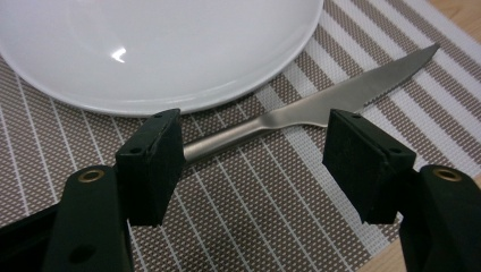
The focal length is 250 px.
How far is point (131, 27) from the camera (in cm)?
17.4
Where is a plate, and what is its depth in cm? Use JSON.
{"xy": [159, 51], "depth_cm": 16.6}
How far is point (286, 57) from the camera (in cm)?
14.3
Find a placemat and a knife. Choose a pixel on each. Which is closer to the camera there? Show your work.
Placemat: pixel (272, 217), depth: about 12.6 cm
Knife: pixel (318, 108), depth: about 14.8 cm
Comparison: 12.6 < 14.8
Closer: placemat
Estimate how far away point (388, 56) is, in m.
0.171
